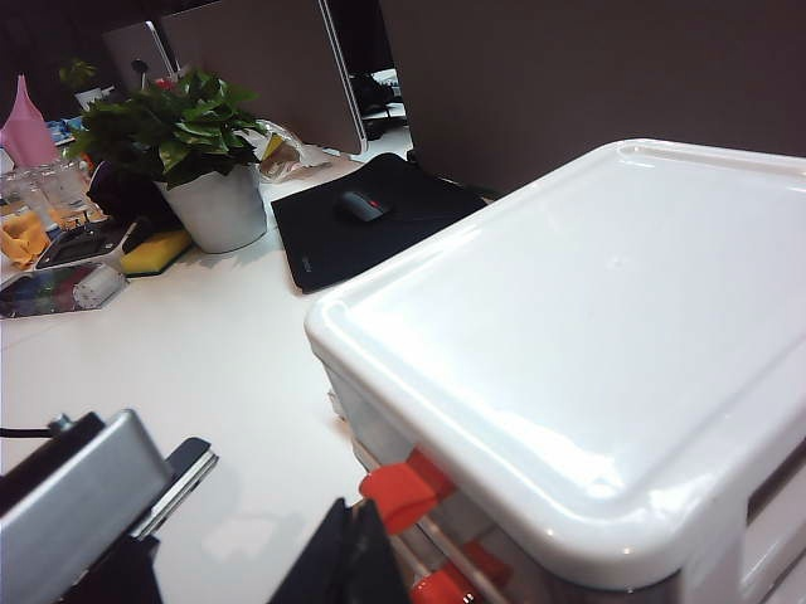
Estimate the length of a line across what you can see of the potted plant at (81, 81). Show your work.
Physical size ~ 17.1 cm
Edge pixels: (71, 90), (96, 71)
Size in pixels = sqrt((96 - 71)**2 + (90 - 71)**2) = 31 px
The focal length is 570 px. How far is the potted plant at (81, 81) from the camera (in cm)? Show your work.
Distance from the camera = focal length * physical size / size in pixels = 570 * 17.1 / 31 = 314.4 cm
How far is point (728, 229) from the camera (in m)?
0.174
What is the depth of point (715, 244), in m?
0.168
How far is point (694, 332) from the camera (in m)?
0.139
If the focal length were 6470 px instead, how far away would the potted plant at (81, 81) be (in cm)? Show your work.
Distance from the camera = focal length * physical size / size in pixels = 6470 * 17.1 / 31 = 3568.9 cm
